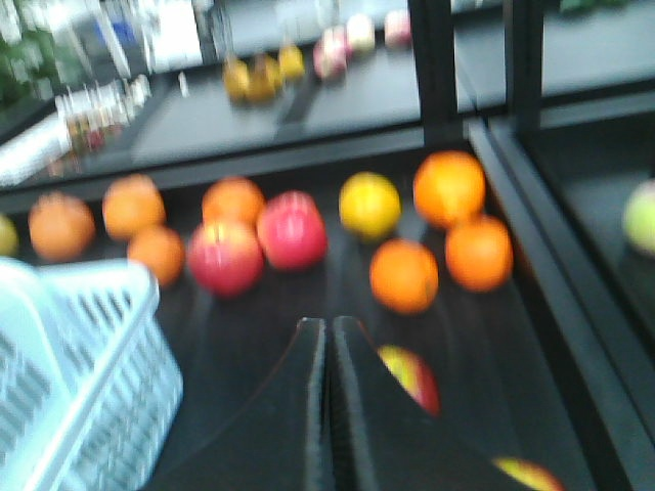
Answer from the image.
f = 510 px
Prompt: Need the farther of point <93, 427> and point <433, 366> from the camera.
Response: Point <433, 366>

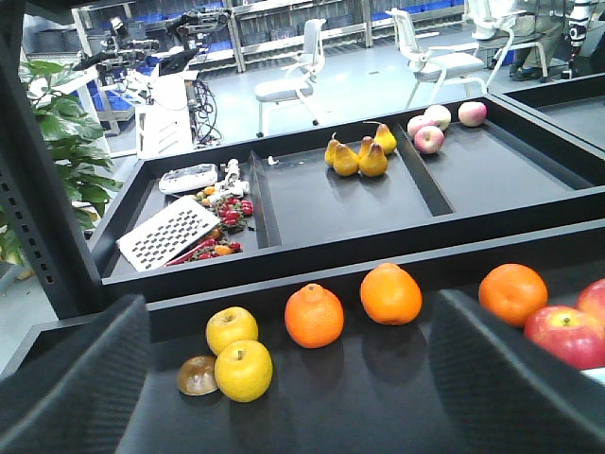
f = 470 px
Prompt: Need the farther of point <432, 265> and point <475, 108> from the camera.
Response: Point <475, 108>

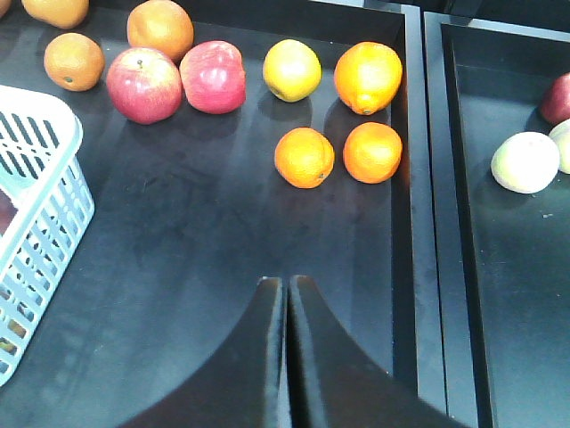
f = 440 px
Prompt: Need the farther of point <401, 374> and point <224, 164> from the camera.
Response: Point <224, 164>

